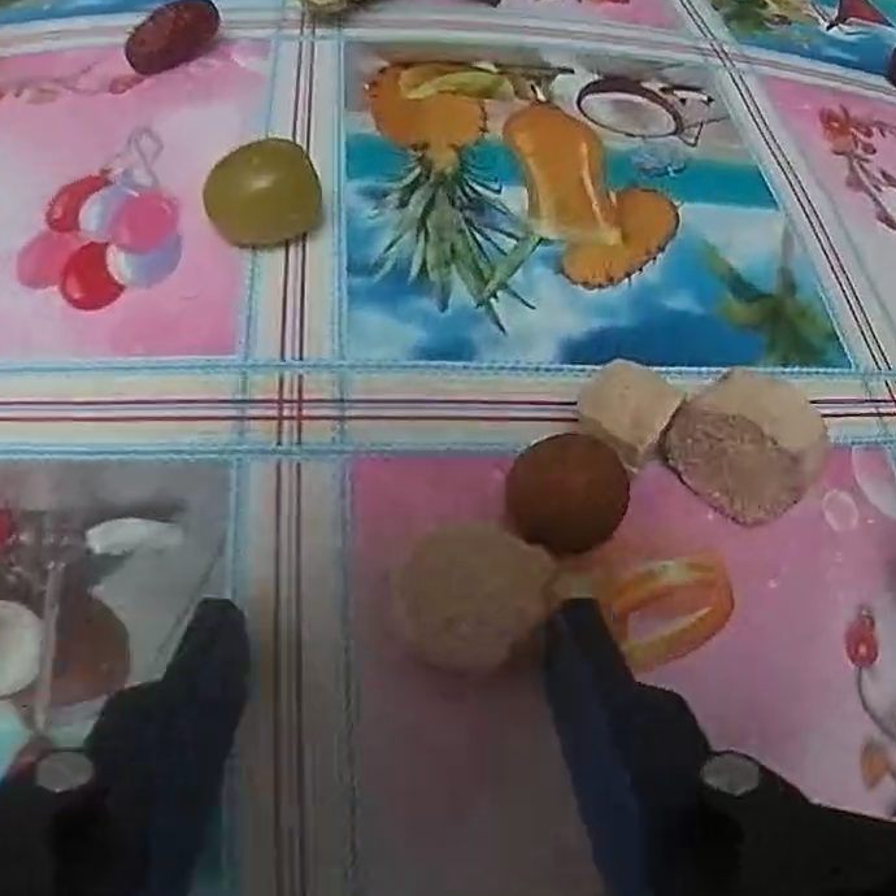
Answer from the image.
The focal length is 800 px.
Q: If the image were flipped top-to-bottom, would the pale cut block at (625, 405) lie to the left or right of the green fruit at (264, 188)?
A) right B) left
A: A
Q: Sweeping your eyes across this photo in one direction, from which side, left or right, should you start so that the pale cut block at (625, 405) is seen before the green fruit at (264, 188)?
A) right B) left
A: A
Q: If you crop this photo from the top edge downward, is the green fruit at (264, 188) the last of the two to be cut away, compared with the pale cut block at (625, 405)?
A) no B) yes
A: A
